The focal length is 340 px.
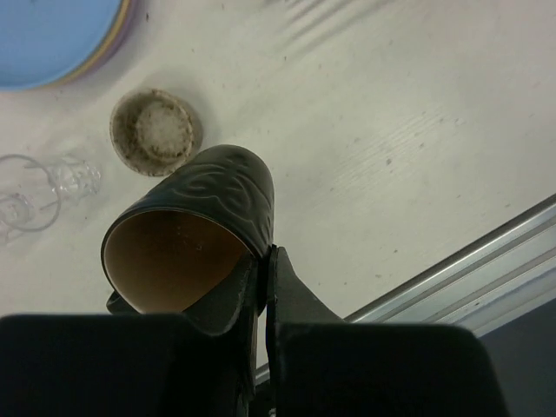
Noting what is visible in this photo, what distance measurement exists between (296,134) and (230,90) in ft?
0.233

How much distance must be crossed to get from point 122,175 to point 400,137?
269 mm

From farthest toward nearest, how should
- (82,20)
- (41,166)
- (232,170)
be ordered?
(41,166) > (82,20) > (232,170)

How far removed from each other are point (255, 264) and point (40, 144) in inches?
12.38

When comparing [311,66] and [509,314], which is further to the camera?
[509,314]

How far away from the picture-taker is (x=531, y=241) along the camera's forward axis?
323mm

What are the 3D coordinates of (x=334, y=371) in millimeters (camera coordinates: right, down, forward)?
(6, 18, 37)

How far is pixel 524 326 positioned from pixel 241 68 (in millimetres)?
382

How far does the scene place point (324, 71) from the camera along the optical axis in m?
0.295

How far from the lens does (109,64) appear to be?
304mm

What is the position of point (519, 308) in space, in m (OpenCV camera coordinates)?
(0.241, 0.100, 0.342)

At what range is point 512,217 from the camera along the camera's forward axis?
1.053 feet

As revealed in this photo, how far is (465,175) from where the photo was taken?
312mm

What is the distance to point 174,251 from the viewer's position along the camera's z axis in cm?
17.5

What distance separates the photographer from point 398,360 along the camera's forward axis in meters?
0.037

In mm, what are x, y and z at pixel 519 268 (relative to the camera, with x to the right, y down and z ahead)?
(233, 56, 331)

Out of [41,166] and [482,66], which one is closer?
[482,66]

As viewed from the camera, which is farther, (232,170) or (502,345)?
(502,345)

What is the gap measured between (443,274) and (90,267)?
371 millimetres

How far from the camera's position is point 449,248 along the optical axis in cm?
33.3

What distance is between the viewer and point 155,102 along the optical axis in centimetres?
30.1

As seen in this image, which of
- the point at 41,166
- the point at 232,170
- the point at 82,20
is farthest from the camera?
the point at 41,166
